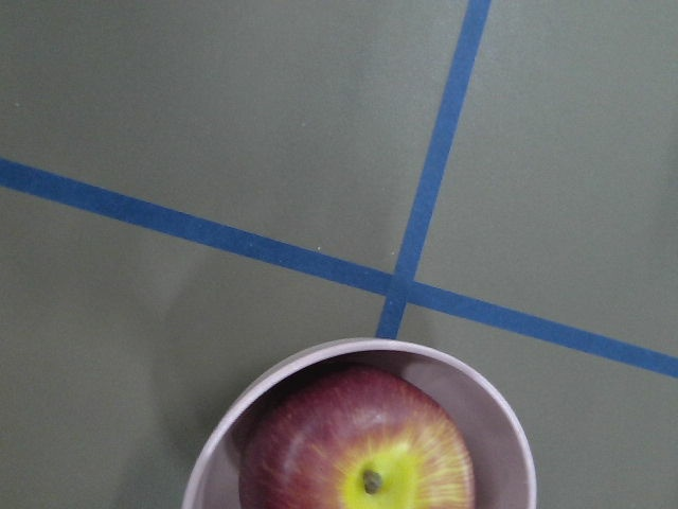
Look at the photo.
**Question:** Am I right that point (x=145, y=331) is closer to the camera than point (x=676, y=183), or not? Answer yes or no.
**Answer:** yes

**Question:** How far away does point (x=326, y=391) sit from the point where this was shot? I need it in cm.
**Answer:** It's 17.3cm away.

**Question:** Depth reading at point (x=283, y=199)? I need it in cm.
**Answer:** Somewhere near 20.6cm.

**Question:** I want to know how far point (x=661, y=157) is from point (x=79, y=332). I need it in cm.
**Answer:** They're about 27.8cm apart.

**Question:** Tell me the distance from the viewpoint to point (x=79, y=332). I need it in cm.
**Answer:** Looks like 19.3cm.

